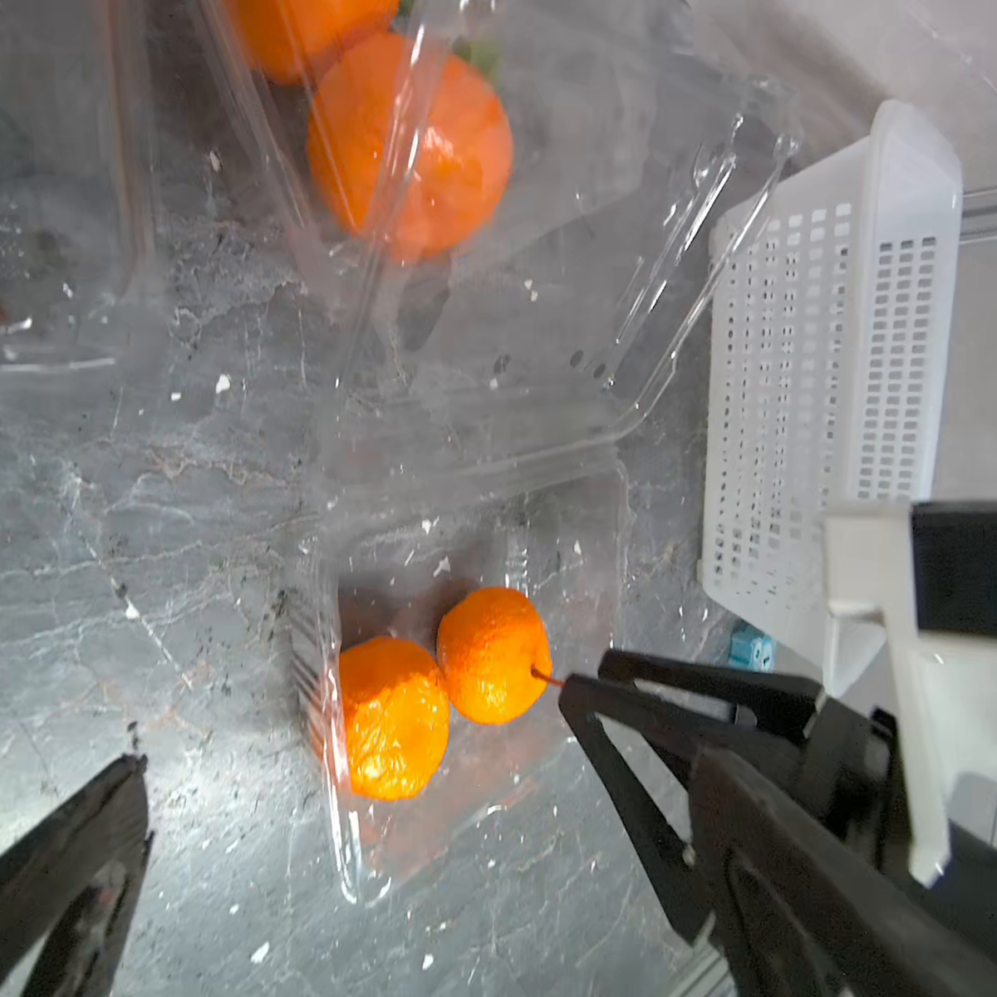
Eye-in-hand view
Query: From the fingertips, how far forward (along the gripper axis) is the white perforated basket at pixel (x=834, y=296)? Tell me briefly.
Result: Something like 279 millimeters.
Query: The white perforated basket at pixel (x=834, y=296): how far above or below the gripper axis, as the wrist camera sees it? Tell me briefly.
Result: 28 millimeters up in the tool frame.
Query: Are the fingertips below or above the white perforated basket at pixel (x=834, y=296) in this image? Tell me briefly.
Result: In the image, the fingertips are below the white perforated basket at pixel (x=834, y=296).
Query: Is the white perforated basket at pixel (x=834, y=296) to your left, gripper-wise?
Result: no
